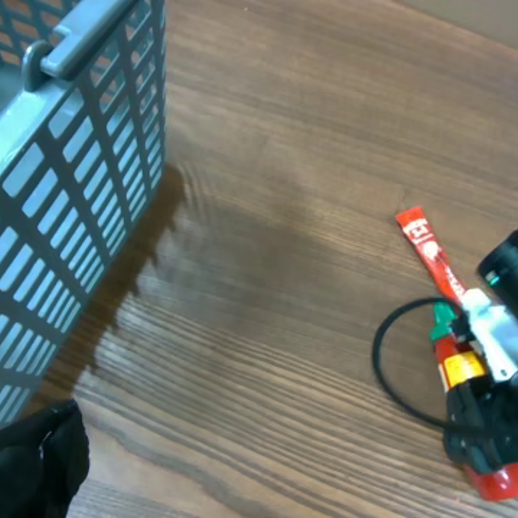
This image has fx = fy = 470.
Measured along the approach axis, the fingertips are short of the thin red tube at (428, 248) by thirty-seven centimetres.
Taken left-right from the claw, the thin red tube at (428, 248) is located twelve centimetres right.
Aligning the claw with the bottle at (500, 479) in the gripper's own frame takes fifteen centimetres right and twenty-five centimetres down.
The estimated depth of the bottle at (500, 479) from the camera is thirty-seven centimetres.
